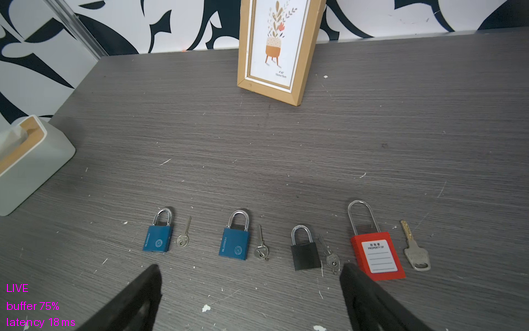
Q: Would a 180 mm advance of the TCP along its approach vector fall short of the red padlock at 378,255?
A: No
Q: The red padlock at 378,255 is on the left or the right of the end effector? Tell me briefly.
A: It's right for the red padlock at 378,255.
